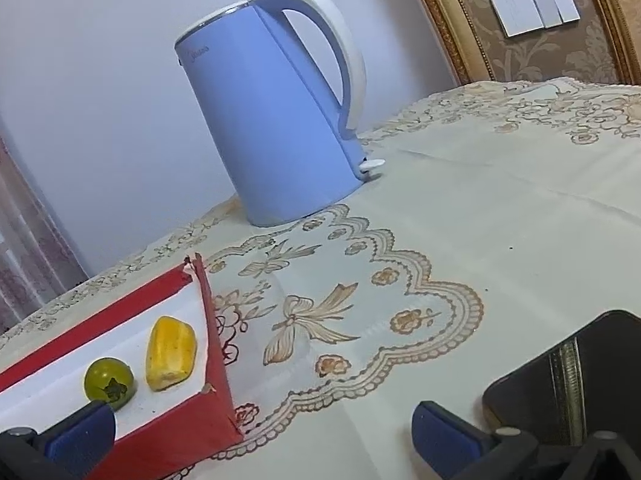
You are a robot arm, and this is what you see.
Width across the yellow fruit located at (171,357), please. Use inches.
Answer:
around 1.2 inches
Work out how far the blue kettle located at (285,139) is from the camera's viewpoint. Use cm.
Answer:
around 43.0 centimeters
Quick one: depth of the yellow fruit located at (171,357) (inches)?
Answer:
around 10.9 inches
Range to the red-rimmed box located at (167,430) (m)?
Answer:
around 0.197 meters
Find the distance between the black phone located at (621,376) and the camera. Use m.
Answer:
around 0.121 meters
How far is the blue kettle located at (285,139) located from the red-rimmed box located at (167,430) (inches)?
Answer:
around 12.8 inches
